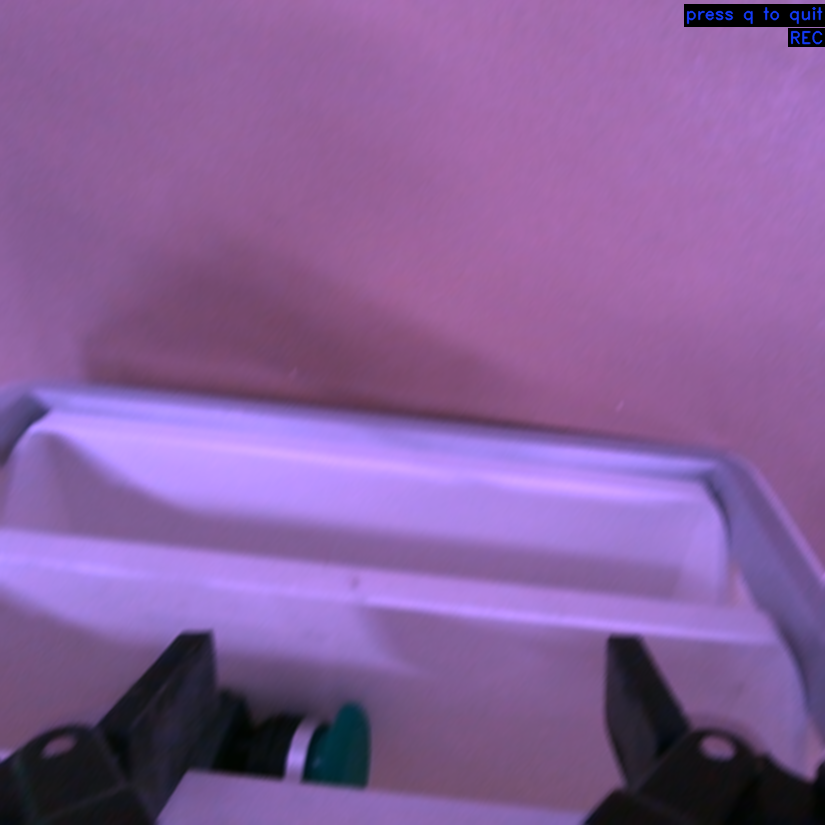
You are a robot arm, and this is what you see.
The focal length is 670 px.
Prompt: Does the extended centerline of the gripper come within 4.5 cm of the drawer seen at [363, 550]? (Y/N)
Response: Y

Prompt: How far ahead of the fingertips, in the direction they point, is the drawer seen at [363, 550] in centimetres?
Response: 9.2

